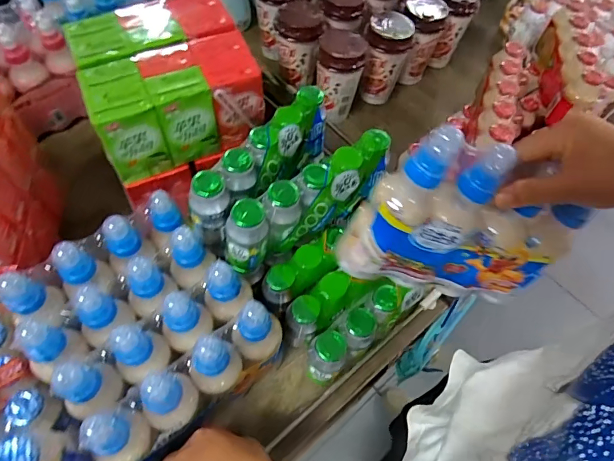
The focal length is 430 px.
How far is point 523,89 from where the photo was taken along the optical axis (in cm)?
74.4

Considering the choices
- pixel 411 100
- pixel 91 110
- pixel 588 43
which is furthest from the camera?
pixel 411 100

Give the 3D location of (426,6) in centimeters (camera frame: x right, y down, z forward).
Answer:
(20.2, -37.7, 72.7)

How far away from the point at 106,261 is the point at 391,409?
1092mm

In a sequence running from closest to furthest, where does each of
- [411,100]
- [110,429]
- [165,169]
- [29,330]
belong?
1. [110,429]
2. [29,330]
3. [165,169]
4. [411,100]

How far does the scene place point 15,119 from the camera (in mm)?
496

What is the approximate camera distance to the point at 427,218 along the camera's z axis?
35.7 centimetres

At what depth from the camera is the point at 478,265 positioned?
40.2cm

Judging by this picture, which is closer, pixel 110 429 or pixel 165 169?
pixel 110 429

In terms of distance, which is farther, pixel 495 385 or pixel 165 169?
pixel 165 169

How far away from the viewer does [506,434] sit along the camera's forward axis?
0.34 meters

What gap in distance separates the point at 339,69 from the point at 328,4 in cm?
14.7

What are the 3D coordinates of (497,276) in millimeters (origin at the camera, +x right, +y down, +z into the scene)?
(187, 45, 417)

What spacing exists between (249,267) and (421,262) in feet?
0.65

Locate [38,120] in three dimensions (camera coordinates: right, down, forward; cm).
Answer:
(-40.9, -16.7, 66.8)

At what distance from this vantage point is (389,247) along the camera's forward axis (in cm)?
37.9

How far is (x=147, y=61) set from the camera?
19.80 inches

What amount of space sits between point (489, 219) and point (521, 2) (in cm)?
71.0

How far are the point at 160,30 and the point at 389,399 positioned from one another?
1.18 metres

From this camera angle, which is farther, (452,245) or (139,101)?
(139,101)

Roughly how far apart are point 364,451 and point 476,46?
1.14 meters

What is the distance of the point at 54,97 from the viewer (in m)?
0.67

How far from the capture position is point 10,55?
60.1cm
